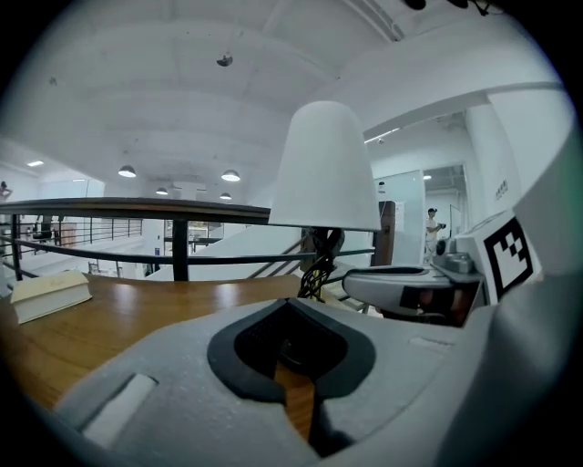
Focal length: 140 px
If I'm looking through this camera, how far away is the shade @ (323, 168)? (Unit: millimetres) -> Around 140 mm.
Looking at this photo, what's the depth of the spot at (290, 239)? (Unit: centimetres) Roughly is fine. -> That's 258 cm.
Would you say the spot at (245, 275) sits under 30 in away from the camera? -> no
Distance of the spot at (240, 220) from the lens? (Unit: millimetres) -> Roughly 579 mm from the viewpoint.
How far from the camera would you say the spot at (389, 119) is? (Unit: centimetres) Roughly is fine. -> Around 106 cm.
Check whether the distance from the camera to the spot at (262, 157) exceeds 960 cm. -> no
